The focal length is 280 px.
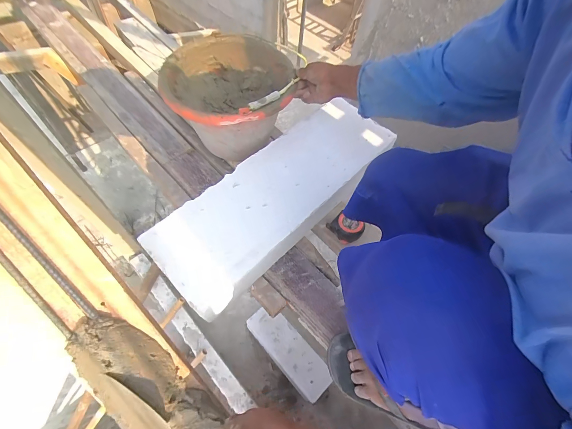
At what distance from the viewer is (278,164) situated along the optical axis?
605 mm

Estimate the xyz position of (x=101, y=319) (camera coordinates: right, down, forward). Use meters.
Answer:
(-0.245, 0.139, 0.368)

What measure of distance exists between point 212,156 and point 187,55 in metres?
0.227

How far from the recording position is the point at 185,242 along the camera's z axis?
50.2cm

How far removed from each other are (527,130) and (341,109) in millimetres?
484

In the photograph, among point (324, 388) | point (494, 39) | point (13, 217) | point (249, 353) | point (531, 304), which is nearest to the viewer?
point (531, 304)

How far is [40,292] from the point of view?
0.350 meters

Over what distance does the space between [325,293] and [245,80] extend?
21.04 inches

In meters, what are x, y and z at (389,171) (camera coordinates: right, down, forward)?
(0.172, -0.071, 0.461)

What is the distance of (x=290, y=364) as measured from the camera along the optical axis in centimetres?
154.0

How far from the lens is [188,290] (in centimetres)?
47.2

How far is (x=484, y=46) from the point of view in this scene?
0.287 metres

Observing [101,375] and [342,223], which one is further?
[342,223]

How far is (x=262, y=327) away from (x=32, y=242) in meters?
1.432

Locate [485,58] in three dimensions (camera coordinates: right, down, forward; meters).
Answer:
(0.209, -0.163, 0.289)

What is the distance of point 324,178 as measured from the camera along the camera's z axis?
0.602 metres

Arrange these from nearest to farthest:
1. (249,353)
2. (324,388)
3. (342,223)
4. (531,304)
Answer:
(531,304) < (342,223) < (324,388) < (249,353)

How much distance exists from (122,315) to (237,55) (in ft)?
1.950

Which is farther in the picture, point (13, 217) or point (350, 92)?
point (350, 92)

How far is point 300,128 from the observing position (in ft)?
2.174

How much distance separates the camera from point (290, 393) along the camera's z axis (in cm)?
166.8

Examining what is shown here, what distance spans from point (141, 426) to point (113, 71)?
83.1 centimetres

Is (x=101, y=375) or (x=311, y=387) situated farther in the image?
(x=311, y=387)
